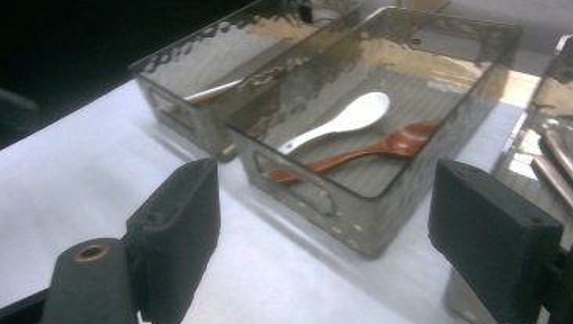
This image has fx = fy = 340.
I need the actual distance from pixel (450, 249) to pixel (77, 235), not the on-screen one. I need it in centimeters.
Straight line: 34.9 centimeters.
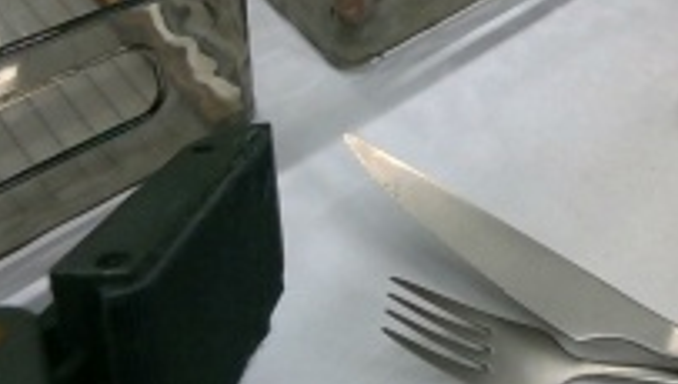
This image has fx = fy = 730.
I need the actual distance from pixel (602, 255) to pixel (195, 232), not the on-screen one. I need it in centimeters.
Straight line: 19.3 centimeters.
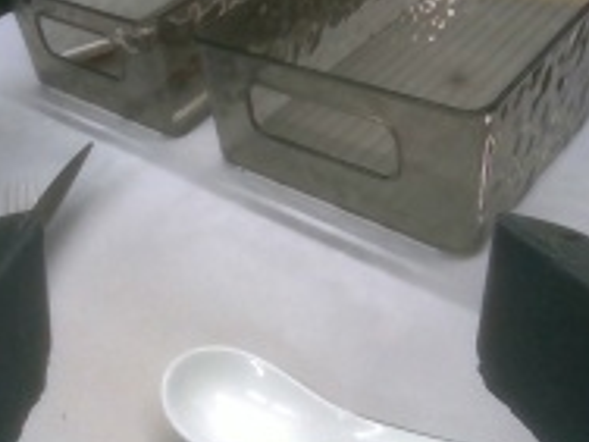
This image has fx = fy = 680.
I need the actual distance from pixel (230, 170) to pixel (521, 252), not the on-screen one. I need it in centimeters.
Straight line: 28.4 centimeters.
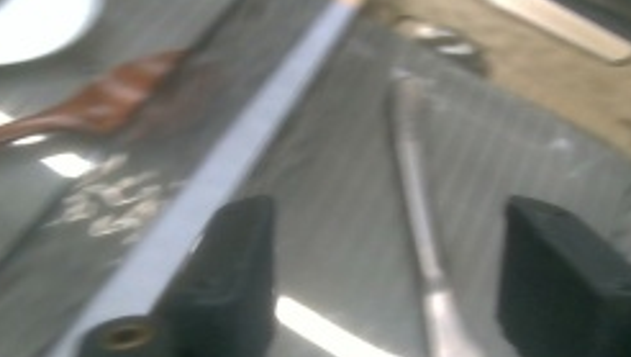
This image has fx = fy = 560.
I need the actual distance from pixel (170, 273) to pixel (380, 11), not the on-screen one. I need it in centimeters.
Straight line: 15.2 centimeters.
